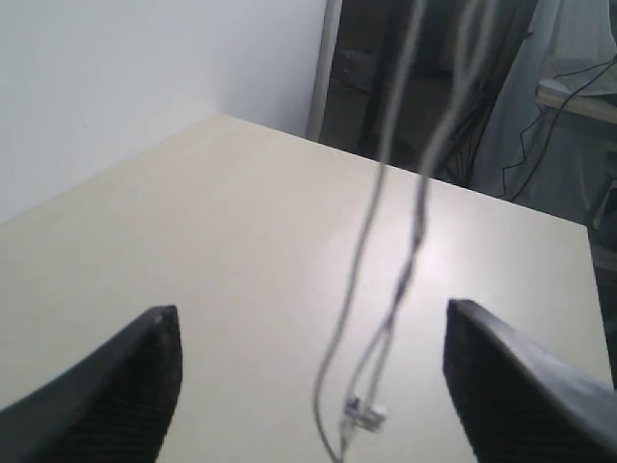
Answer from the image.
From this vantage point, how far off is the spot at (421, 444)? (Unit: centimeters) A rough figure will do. about 42 cm
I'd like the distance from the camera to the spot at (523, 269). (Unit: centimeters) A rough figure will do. about 66 cm
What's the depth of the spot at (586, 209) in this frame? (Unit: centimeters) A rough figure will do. about 187 cm
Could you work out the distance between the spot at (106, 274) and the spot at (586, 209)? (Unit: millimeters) about 1882 mm
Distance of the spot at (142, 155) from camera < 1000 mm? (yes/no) yes
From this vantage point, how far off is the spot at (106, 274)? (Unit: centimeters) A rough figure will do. about 53 cm
